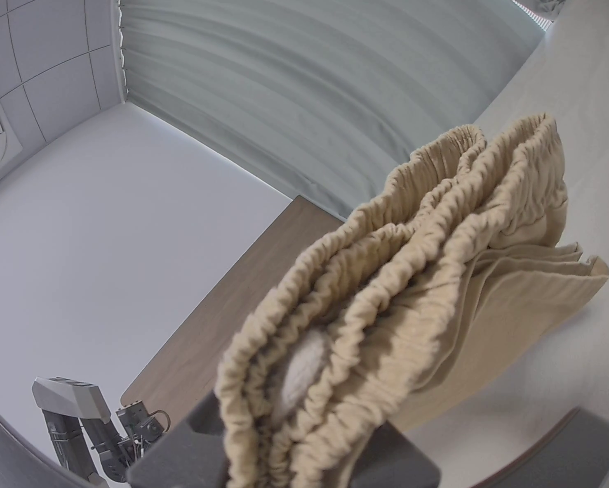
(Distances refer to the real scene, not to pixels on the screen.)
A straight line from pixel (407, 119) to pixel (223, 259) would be 1134 mm long.
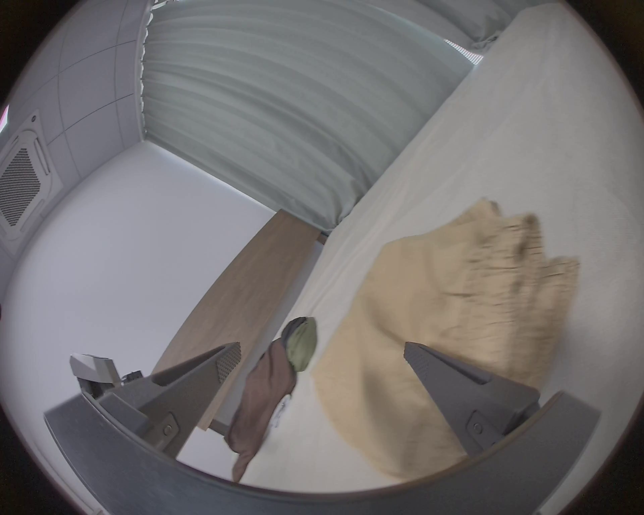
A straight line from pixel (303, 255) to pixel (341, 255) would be 610 mm long.
